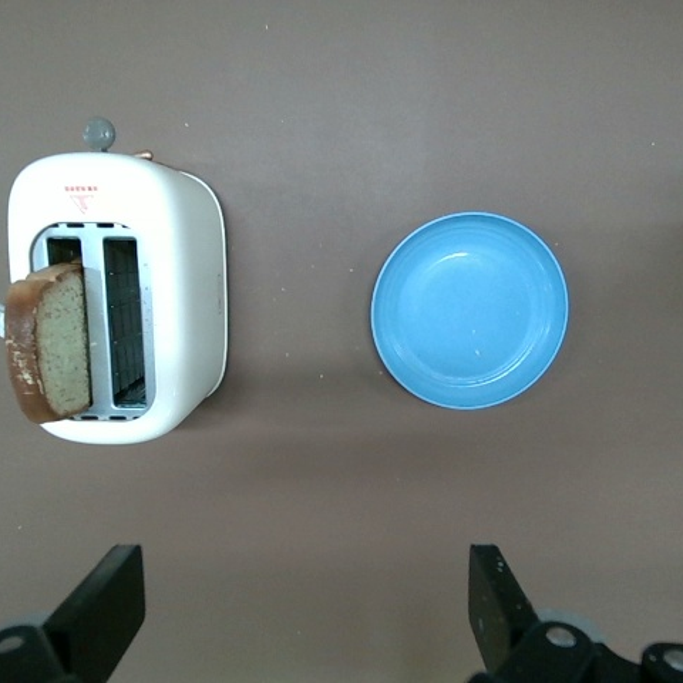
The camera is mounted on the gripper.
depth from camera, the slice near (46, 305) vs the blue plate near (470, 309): closer
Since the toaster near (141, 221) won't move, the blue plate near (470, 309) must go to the left in the image to meet it.
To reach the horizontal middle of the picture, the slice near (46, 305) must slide right.
